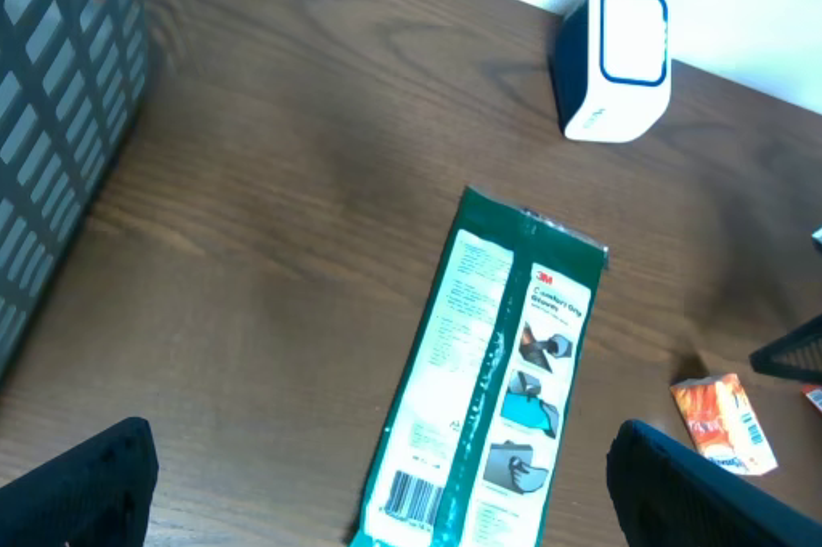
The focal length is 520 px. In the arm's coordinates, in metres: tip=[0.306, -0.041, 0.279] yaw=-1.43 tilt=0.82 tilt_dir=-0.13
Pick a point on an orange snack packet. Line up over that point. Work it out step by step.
Orange snack packet: pixel (713, 401)
Spot straight below the gripper: (261, 442)
Error right in the picture ≈ 0.349 m
Error up in the picture ≈ 0.031 m
Picture right, in the arm's axes = (cos(yaw), sin(yaw)) = (cos(-1.43), sin(-1.43)) = (0.140, -0.990)
Picture up, in the arm's axes = (-sin(yaw), cos(yaw)) = (0.990, 0.140)
Move = error right × picture right + error up × picture up = 0.349 × (0.140, -0.990) + 0.031 × (0.990, 0.140) = (0.080, -0.341) m
Goal = tip + move = (0.306, -0.041) + (0.080, -0.341) = (0.386, -0.382) m
Length of the move = √(0.080² + (-0.341)²) = 0.350 m
Already lined up (within 0.02 m)? 0.350 ≥ 0.02, so no
